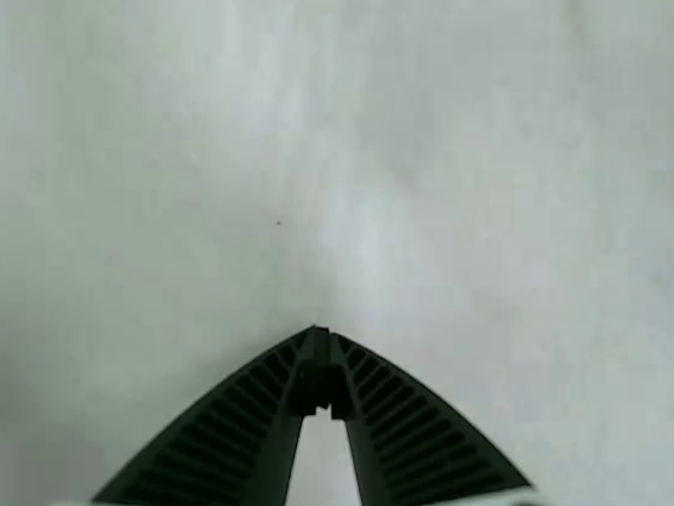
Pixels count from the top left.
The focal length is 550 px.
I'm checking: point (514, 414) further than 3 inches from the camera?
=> Yes
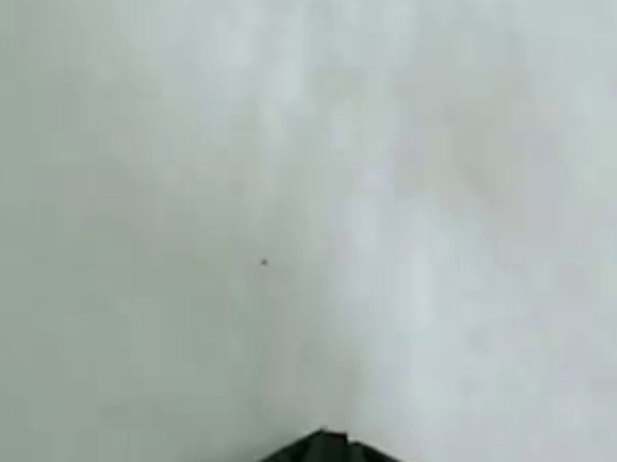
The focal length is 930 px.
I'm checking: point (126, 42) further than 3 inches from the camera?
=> Yes
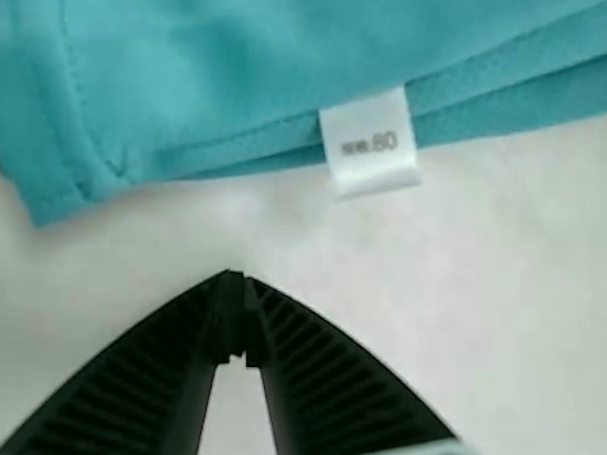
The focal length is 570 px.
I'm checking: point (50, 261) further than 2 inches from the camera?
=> Yes
